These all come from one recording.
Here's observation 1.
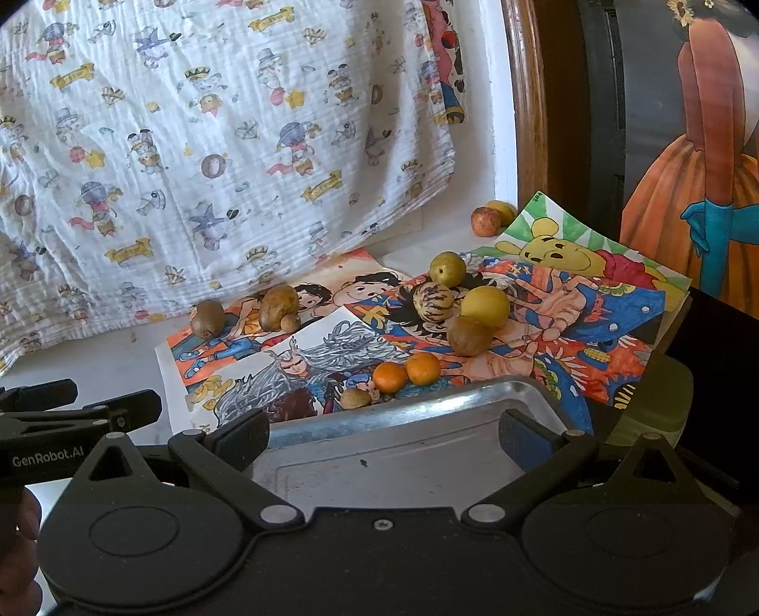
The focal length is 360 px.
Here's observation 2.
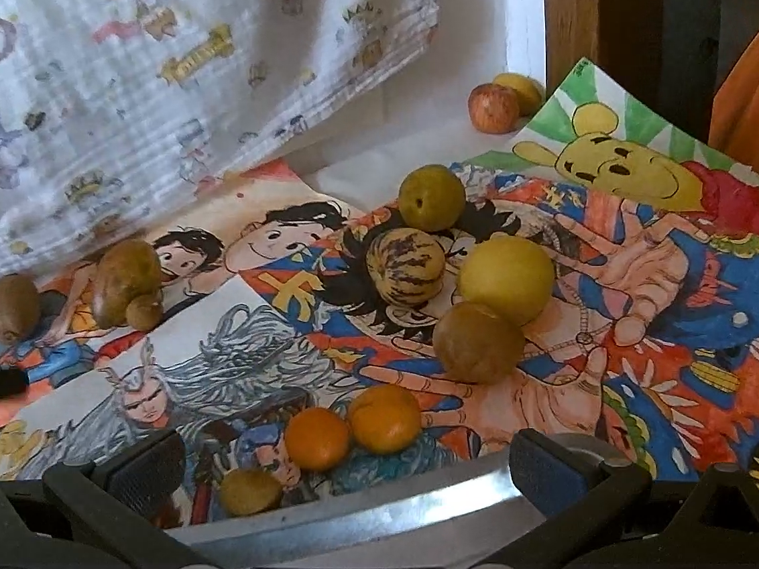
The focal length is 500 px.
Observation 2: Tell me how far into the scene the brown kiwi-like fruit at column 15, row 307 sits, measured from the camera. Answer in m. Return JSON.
{"result_m": 0.348}
